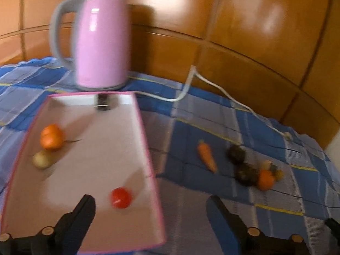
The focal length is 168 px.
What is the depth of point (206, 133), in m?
0.343
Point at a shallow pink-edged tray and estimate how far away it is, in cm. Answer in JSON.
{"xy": [96, 156], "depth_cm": 24.6}
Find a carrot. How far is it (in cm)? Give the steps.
Pixel: (207, 155)
Opposite edges: (200, 140), (212, 172)
Size in pixels = √((212 − 200)² + (172 − 140)²) = 34 px
Physical size ≈ 6.0 cm
Depth = focal length × physical size ÷ size in pixels = 168 × 6.0 ÷ 34 = 29.6 cm
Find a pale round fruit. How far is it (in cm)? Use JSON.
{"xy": [42, 159], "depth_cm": 20.1}
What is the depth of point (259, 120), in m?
0.421
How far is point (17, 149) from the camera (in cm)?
22.2
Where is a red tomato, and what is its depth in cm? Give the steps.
Pixel: (120, 198)
Opposite edges: (112, 190), (128, 206)
Size in pixels = √((128 − 112)² + (206 − 190)²) = 23 px
Physical size ≈ 2.6 cm
Depth = focal length × physical size ÷ size in pixels = 168 × 2.6 ÷ 23 = 19.0 cm
